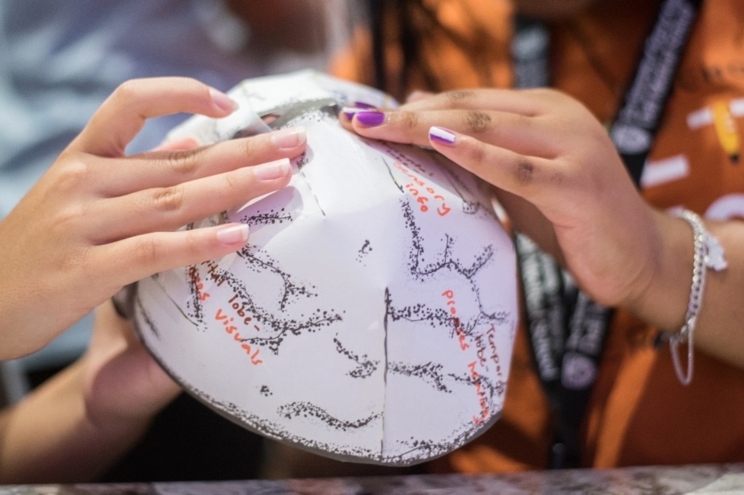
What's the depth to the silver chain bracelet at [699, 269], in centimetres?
33.7 cm
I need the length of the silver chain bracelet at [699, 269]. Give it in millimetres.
67 mm
